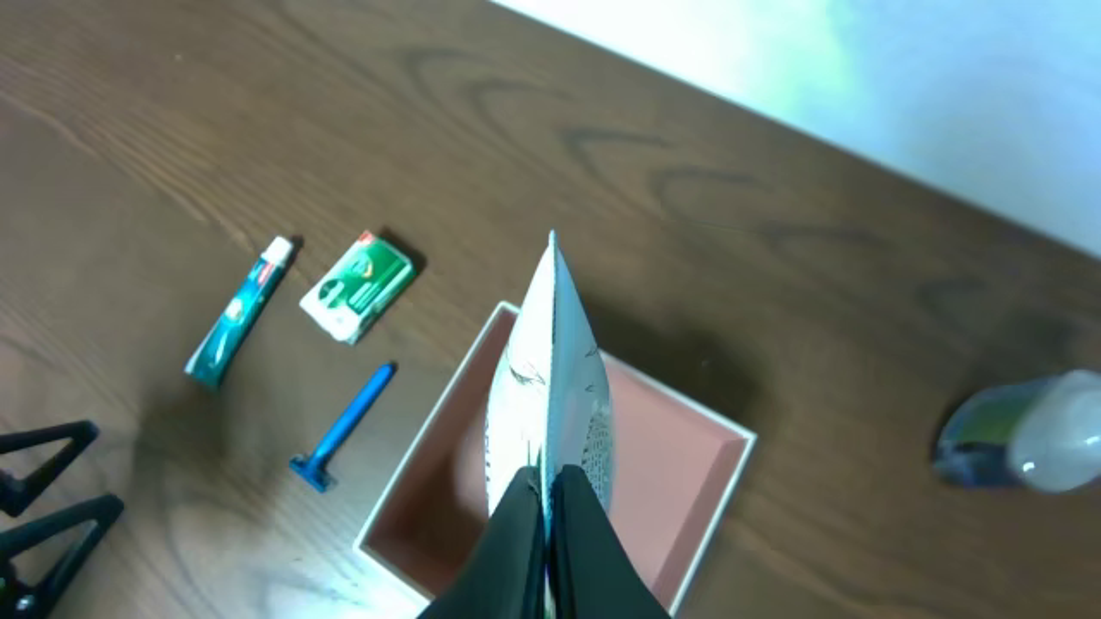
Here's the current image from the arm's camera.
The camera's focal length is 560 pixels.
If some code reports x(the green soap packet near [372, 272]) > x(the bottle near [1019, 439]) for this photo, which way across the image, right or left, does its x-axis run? left
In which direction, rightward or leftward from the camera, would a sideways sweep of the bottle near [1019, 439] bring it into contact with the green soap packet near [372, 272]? leftward
